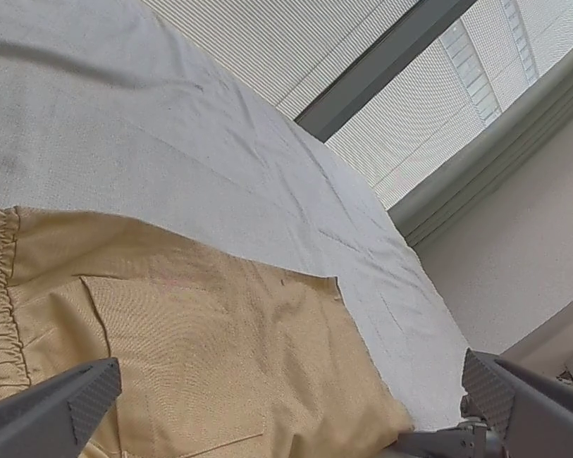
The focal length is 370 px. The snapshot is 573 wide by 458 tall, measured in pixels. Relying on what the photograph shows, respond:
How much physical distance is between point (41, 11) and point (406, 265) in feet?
3.663

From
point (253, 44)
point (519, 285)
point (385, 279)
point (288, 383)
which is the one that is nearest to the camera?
point (288, 383)

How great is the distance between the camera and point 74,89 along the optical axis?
370 millimetres

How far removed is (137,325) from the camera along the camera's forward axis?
8.59 inches

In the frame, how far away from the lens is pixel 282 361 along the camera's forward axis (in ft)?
1.064

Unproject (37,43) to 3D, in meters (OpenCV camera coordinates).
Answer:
(-0.304, -0.216, 0.350)

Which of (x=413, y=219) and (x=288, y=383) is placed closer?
(x=288, y=383)

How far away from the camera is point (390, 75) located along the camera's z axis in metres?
1.322

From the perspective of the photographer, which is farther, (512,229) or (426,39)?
(512,229)

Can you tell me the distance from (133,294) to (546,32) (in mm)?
2124

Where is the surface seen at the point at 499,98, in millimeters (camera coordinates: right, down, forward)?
(1103, -642, 1637)

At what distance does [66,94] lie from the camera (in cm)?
35.3

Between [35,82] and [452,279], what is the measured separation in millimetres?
2100

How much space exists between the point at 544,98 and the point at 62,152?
2.067m

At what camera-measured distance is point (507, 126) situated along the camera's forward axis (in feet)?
5.340

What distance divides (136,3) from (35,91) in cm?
64.5

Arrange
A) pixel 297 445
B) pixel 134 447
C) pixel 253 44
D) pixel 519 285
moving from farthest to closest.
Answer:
pixel 519 285 > pixel 253 44 > pixel 297 445 > pixel 134 447

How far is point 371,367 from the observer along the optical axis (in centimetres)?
45.9

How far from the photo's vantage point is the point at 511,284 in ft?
5.870

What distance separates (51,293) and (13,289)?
2.3 cm

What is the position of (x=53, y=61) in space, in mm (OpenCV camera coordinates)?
(-284, -195, 364)

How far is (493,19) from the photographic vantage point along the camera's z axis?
130.4 centimetres
